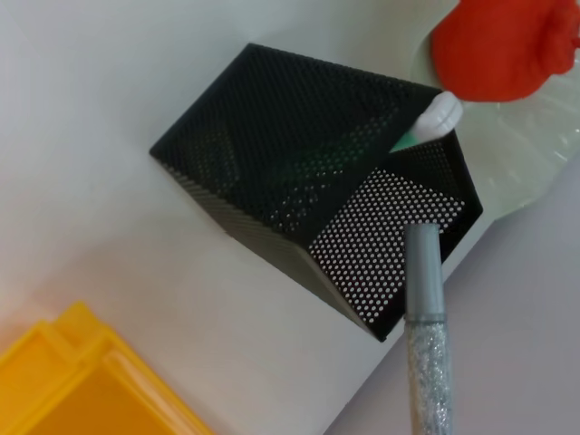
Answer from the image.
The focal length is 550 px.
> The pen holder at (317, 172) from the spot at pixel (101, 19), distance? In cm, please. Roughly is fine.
About 11 centimeters.
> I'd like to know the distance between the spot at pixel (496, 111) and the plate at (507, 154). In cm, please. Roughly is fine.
About 3 centimeters.
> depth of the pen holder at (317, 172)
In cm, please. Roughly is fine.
About 18 centimeters.
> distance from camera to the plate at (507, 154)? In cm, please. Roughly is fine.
About 38 centimeters.
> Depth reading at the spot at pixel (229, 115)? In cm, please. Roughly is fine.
About 23 centimeters.
